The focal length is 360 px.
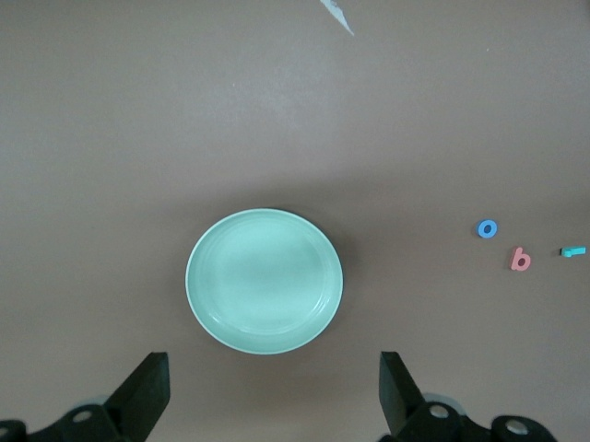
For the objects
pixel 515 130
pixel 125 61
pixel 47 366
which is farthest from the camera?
pixel 47 366

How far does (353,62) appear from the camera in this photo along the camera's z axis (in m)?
0.419

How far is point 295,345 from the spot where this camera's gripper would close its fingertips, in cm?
32.2

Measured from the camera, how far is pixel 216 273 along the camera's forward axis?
0.469 metres

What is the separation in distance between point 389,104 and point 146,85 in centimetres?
29.0

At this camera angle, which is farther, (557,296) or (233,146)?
(557,296)

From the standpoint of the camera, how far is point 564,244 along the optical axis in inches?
18.99

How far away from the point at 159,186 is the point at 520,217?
1.542 ft

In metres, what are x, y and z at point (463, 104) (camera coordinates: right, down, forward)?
(0.202, -0.148, 0.435)

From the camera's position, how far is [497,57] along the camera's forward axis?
0.423m

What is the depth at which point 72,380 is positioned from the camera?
0.502m

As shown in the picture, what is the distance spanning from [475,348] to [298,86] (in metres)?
0.440

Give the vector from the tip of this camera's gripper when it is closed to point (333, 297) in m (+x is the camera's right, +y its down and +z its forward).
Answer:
(0.057, 0.033, 0.303)

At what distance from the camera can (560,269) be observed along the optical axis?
49.1cm

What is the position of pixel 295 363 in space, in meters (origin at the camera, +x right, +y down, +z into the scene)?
(-0.003, 0.198, 0.509)

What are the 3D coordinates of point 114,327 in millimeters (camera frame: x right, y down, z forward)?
(-251, 140, 485)

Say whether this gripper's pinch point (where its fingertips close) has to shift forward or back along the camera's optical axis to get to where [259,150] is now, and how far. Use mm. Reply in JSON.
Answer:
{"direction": "forward", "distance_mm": 274}

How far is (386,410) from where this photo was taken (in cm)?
13.6

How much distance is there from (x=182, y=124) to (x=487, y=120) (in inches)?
14.74

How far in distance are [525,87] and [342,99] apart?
226mm

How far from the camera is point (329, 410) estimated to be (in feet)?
1.739

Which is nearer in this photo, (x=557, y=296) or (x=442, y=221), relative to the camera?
(x=442, y=221)

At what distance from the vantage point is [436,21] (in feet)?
1.350

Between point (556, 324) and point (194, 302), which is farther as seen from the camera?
point (556, 324)

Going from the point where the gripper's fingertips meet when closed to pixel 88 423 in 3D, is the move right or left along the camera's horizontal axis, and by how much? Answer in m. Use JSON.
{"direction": "left", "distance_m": 0.049}

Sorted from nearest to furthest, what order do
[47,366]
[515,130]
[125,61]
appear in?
[125,61], [515,130], [47,366]

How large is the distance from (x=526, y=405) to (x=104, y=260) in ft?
2.133
